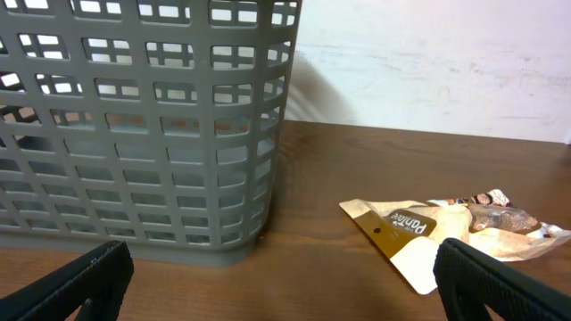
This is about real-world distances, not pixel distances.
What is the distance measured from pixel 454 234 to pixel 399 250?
55 mm

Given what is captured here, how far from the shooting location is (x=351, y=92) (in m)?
0.591

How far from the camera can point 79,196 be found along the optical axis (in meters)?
0.238

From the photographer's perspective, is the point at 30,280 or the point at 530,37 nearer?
the point at 30,280

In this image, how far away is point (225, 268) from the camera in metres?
0.291

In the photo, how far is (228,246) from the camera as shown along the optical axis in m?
0.268

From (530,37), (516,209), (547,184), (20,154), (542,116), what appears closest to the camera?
(20,154)

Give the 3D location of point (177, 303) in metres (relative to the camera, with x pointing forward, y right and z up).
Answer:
(0.256, -0.093, -0.129)

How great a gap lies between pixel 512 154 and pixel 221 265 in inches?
22.65

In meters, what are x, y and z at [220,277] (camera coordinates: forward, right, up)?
(0.282, -0.061, -0.116)

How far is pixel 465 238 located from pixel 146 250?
1.029ft

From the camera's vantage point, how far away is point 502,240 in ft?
1.008

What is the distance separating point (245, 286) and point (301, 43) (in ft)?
1.460

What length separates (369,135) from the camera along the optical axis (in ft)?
1.923

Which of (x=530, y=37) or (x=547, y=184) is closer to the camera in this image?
(x=547, y=184)

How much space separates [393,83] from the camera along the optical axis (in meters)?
0.574

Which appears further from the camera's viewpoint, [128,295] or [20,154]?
[128,295]

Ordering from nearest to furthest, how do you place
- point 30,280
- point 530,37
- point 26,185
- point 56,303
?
1. point 56,303
2. point 26,185
3. point 30,280
4. point 530,37

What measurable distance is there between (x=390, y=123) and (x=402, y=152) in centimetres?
10.7

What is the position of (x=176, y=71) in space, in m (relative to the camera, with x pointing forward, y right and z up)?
(0.165, -0.061, 0.050)

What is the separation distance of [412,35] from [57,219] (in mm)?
588

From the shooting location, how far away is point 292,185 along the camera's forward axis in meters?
0.422

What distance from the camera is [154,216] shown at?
0.259 meters
